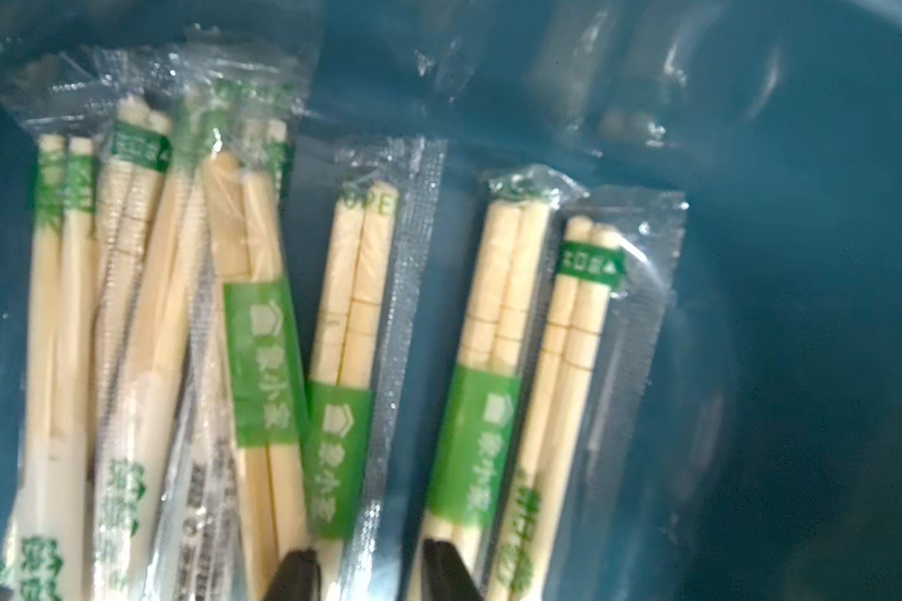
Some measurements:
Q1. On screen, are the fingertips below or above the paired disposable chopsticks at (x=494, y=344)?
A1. The fingertips appear below the paired disposable chopsticks at (x=494, y=344) in the image.

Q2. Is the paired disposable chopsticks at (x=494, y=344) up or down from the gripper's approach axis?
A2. It's up.

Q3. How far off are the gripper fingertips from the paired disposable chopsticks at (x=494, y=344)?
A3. I'd put it at 4.1 centimeters.

